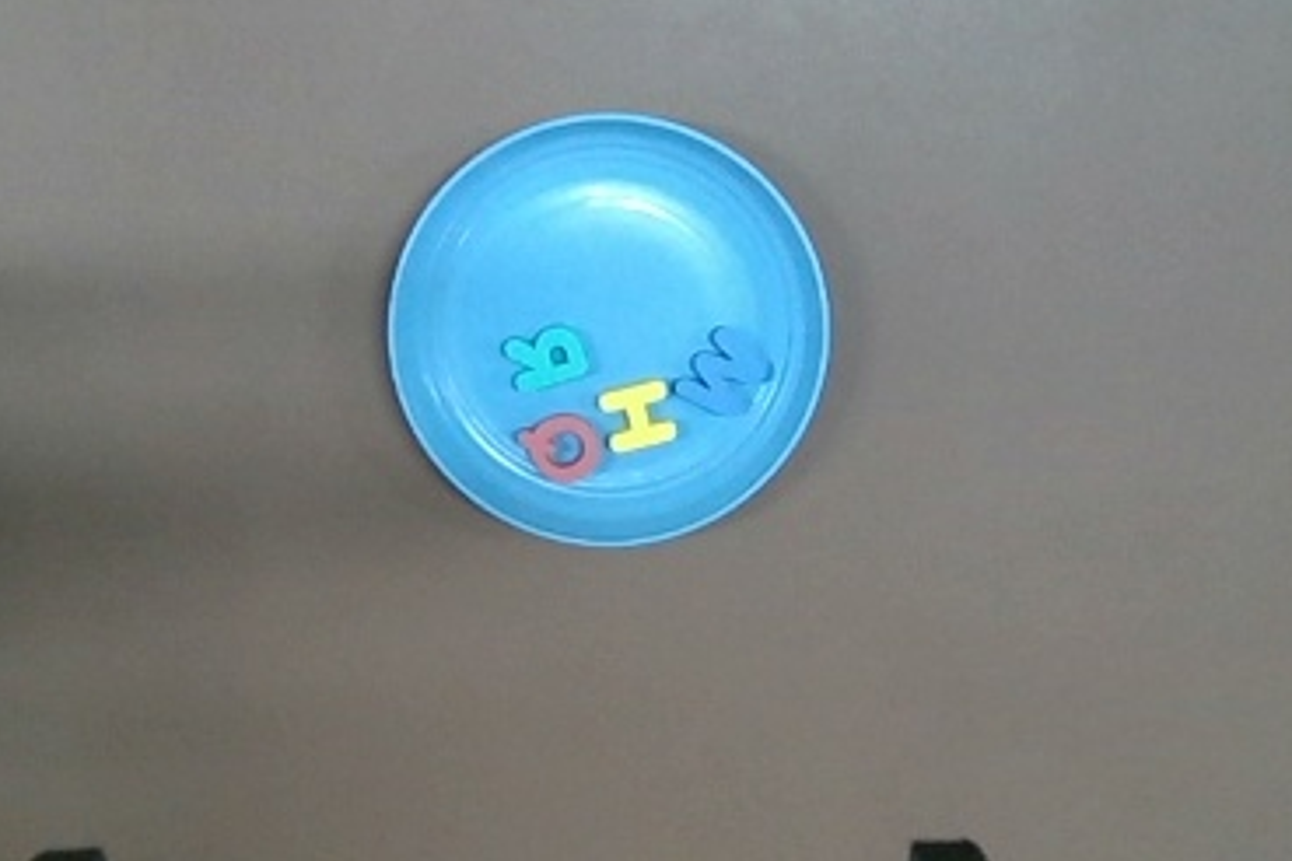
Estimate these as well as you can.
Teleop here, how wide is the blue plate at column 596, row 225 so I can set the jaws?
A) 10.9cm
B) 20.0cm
B
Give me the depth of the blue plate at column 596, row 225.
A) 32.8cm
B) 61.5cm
B
